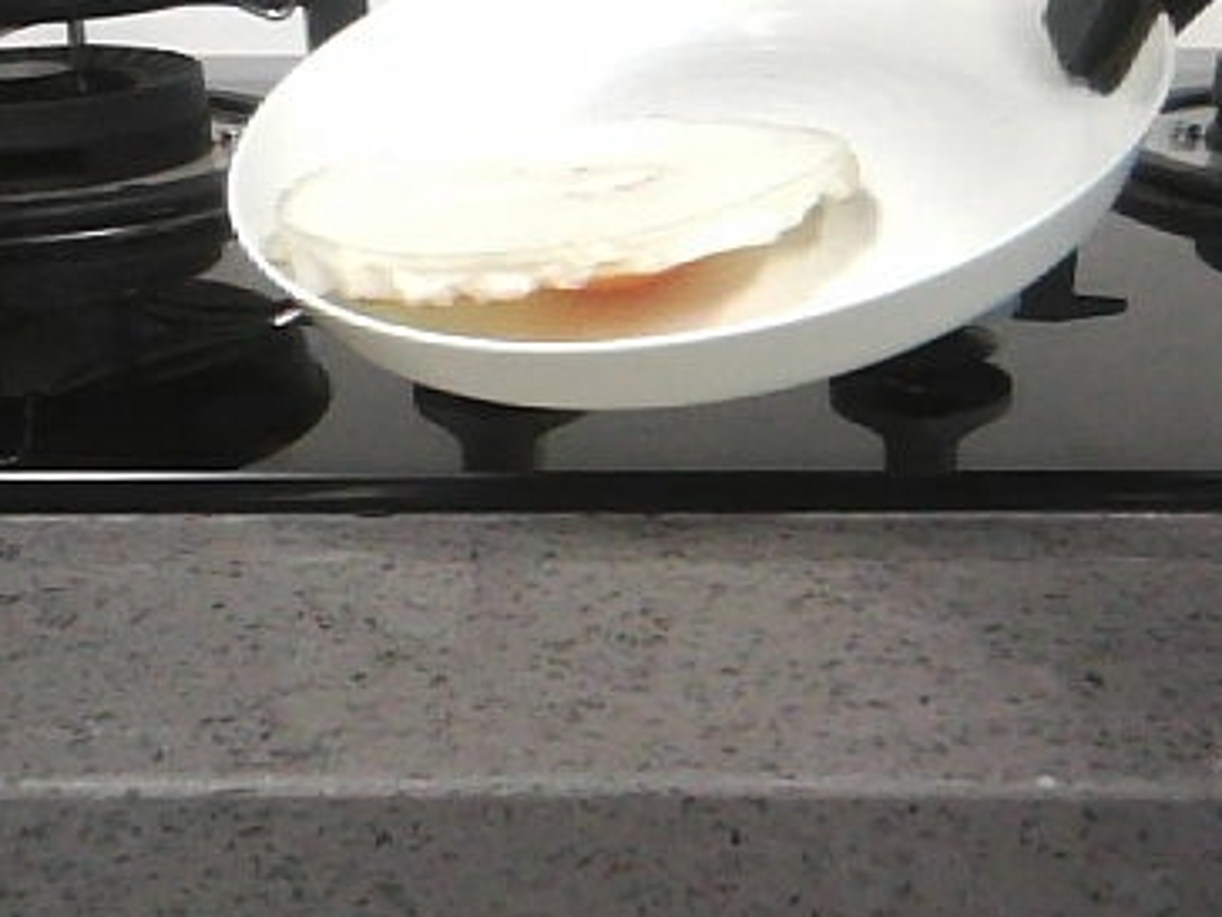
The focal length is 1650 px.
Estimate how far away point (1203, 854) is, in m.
0.233
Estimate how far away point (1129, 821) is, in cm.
23.1
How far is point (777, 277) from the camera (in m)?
0.298
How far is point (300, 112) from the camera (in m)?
0.354
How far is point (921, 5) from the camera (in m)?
0.378
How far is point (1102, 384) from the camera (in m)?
0.490
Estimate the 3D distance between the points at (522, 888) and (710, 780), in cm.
3.2
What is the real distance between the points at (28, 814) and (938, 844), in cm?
12.9
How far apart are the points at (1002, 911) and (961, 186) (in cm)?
14.0
